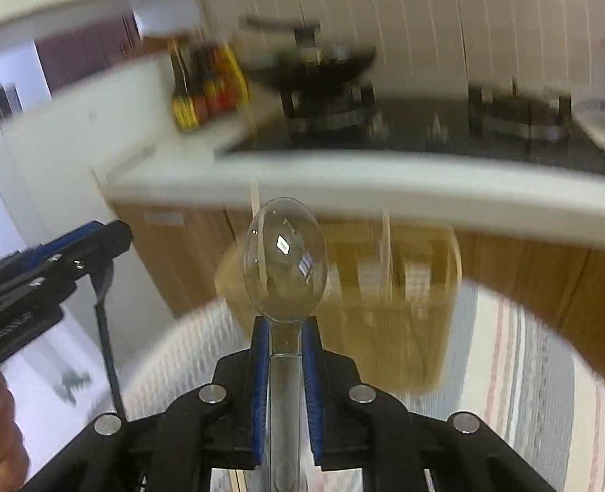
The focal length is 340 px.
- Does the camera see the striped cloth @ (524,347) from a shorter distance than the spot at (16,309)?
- No.
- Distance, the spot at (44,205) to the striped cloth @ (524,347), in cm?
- Around 90.5 centimeters, point to point.
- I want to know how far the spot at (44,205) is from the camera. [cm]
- 60.5 centimeters.
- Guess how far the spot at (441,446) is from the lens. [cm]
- I'd say 6.5 centimeters.
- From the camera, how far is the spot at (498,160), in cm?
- The depth is 41.3 centimeters.
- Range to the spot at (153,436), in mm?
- About 64 millimeters from the camera.
